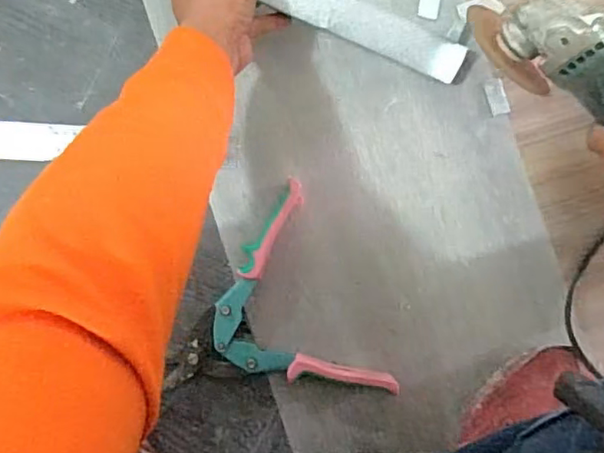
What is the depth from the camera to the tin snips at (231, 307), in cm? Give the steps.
Edge pixels: (164, 385), (399, 385)
Real size parallel to the image plane ~ 22.6 cm
Apparent size = 399 - 164 = 235 px
Focal length ~ 580 px
Distance from the camera = focal length * real size / apparent size = 580 * 22.6 / 235 = 55.8 cm
